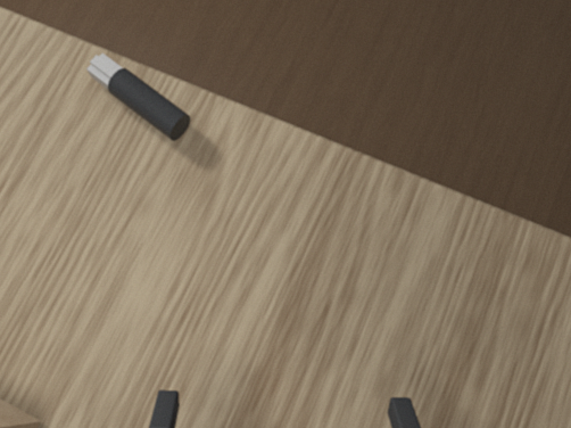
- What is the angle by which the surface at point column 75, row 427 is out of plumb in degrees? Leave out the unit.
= 90
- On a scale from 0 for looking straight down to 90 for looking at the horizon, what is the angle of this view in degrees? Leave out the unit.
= 20
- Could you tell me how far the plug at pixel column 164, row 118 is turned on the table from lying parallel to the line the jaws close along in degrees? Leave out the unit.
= 37
